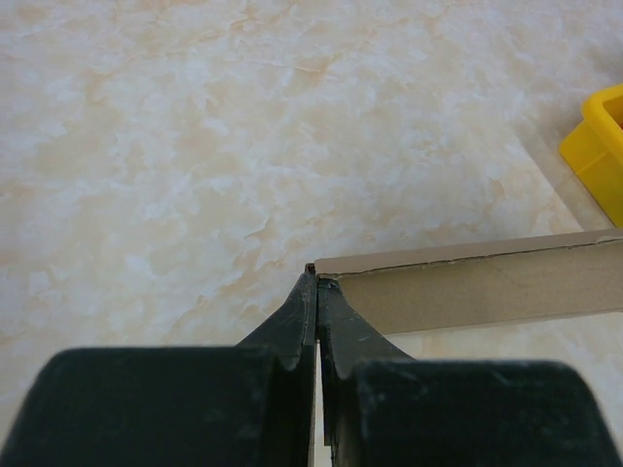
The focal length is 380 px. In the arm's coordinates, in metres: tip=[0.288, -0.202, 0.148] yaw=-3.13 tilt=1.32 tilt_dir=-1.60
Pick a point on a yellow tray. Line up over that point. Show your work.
Yellow tray: pixel (591, 150)
Going straight down, the gripper lands at: (293, 342)
Error right in the image ≈ 0.259 m
Error up in the image ≈ 0.166 m
Image right, in the arm's axes = (cos(yaw), sin(yaw)) = (cos(-3.13), sin(-3.13)) = (-1.000, -0.012)
Image up, in the arm's axes = (-sin(yaw), cos(yaw)) = (0.012, -1.000)
Move = error right * image right + error up * image up = 0.259 * (-1.000, -0.012) + 0.166 * (0.012, -1.000) = (-0.257, -0.169) m
Goal = tip + move = (0.288, -0.202) + (-0.257, -0.169) = (0.031, -0.371) m
Length of the move = sqrt((-0.257)^2 + (-0.169)^2) = 0.308 m
Lined up already (within 0.02 m)? 0.308 >= 0.02, so no
